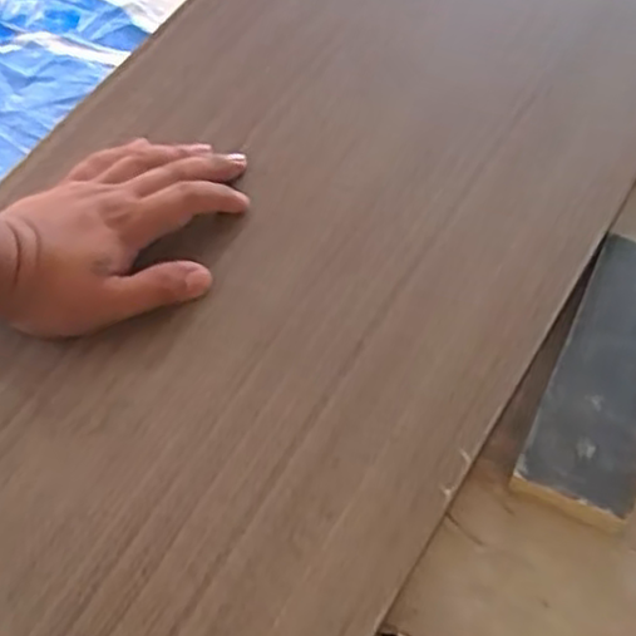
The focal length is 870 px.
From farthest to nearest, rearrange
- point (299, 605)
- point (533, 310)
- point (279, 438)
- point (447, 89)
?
point (447, 89) → point (533, 310) → point (279, 438) → point (299, 605)

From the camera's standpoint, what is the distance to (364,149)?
0.58 meters

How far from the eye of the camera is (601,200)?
54.3 centimetres

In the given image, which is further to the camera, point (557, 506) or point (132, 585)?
point (557, 506)

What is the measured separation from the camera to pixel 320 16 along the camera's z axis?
65.4cm

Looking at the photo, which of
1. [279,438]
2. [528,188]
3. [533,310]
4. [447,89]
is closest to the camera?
[279,438]

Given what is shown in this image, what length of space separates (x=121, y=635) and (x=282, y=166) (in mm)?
305

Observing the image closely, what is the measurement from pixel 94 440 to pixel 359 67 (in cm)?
32.8

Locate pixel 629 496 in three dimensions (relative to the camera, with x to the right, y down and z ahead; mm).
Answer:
(154, 89, 442)

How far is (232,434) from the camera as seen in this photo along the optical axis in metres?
0.45

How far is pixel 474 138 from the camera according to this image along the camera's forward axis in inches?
22.89

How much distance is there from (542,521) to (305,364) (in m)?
0.15

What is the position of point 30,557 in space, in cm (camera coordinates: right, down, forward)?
(-14.1, 11.8, 41.6)

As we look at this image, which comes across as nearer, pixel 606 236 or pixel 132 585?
pixel 132 585

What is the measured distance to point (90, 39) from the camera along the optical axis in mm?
1773

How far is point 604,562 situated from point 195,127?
36.4 centimetres

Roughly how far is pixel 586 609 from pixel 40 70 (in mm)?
1590

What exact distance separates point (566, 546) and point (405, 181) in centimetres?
24.1

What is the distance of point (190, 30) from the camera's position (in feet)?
2.12

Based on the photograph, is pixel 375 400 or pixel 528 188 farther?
pixel 528 188

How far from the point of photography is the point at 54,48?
1764mm

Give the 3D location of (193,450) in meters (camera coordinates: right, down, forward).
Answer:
(-0.064, 0.069, 0.446)

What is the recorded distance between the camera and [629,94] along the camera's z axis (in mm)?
595
